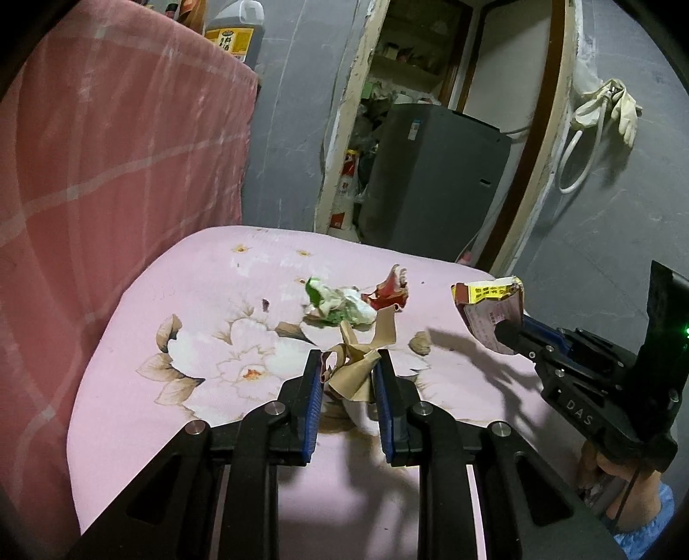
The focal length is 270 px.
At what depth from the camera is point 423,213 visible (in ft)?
3.678

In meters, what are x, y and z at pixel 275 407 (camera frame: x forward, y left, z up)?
(0.078, 0.023, -0.038)

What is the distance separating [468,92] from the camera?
1.310 metres

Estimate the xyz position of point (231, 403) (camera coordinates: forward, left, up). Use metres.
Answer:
(0.126, 0.063, -0.062)

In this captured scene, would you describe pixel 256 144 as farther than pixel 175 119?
Yes

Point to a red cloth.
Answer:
(121, 151)

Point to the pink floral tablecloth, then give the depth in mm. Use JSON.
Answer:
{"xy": [194, 280], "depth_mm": 200}

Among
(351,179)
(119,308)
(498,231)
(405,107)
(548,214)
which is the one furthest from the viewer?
(351,179)

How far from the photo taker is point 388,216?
1.216m

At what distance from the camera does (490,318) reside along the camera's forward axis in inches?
7.04

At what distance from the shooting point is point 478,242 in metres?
1.182

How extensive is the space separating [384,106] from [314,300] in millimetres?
1579

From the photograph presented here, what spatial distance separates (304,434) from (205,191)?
393mm

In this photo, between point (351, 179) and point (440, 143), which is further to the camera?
point (351, 179)

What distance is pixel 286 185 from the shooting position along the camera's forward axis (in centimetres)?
64.2

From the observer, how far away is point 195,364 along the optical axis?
13.7cm

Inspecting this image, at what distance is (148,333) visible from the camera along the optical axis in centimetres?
14.4

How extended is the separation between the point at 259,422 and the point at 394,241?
3.870ft

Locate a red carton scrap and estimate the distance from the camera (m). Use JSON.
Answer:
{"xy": [390, 291], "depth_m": 0.230}

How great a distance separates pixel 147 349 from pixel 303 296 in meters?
0.135
